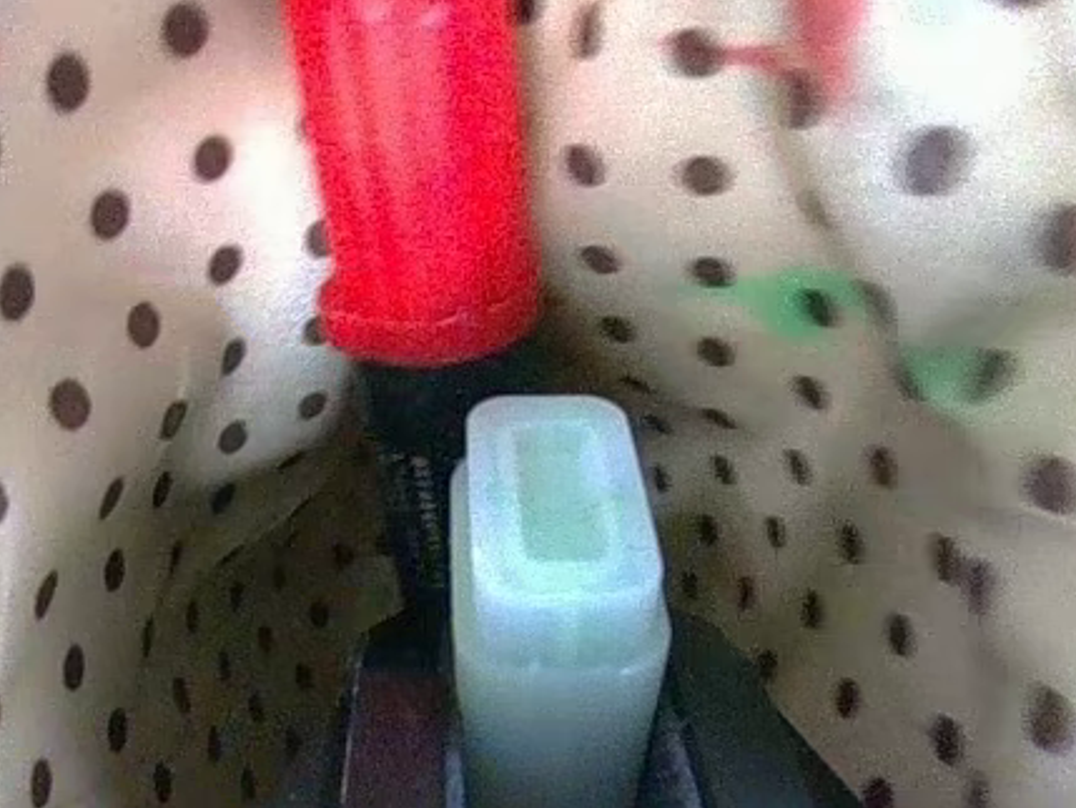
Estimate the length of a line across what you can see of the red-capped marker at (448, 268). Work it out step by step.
Actual span ~ 1.8 cm
Edge pixels: (327, 283), (536, 258)
Apparent span = sqrt((536 - 327)**2 + (283 - 258)**2) = 210 px
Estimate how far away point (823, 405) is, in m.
0.085
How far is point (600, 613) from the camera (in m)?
0.066
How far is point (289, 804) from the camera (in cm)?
6.5
